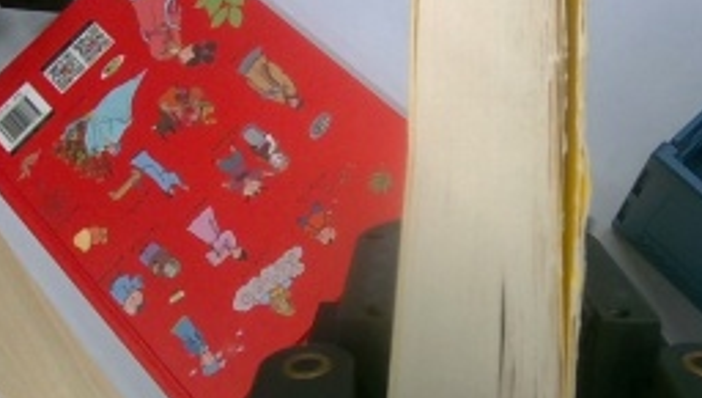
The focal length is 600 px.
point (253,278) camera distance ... 0.293 m
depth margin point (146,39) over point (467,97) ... 0.274 m
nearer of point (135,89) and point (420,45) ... point (420,45)
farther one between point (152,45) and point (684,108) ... point (152,45)
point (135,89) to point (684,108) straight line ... 0.285 m
